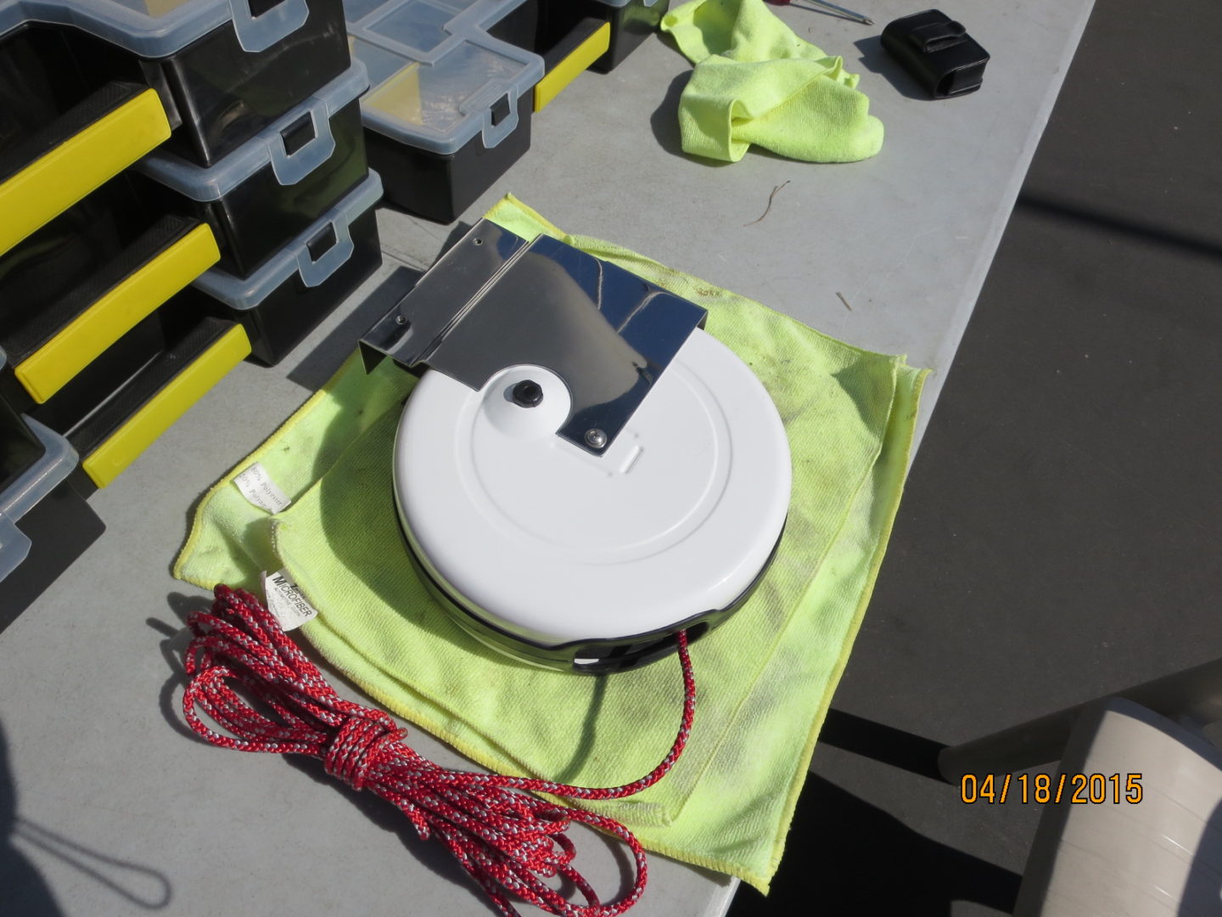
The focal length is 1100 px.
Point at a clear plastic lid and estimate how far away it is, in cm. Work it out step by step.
Location: (266, 147)
Edges: (168, 186), (368, 86)
Apparent size = √((368 − 168)² + (186 − 86)²) = 224 px
Actual size ≈ 14.6 cm
Distance = focal length × actual size ÷ apparent size = 1100 × 14.6 ÷ 224 = 71.7 cm
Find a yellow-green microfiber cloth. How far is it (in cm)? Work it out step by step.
Location: (627, 706)
Edges: (181, 565), (866, 602)
Apparent size = √((866 − 181)² + (602 − 565)²) = 686 px
Actual size ≈ 46.5 cm
Distance = focal length × actual size ÷ apparent size = 1100 × 46.5 ÷ 686 = 74.6 cm
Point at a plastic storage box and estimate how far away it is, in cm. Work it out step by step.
Location: (270, 175)
Edges: (197, 219), (358, 124)
Apparent size = √((358 − 197)² + (219 − 124)²) = 187 px
Actual size ≈ 12.7 cm
Distance = focal length × actual size ÷ apparent size = 1100 × 12.7 ÷ 187 = 74.7 cm
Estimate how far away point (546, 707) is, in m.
0.710
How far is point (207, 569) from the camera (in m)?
0.746
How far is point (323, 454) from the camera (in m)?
0.805
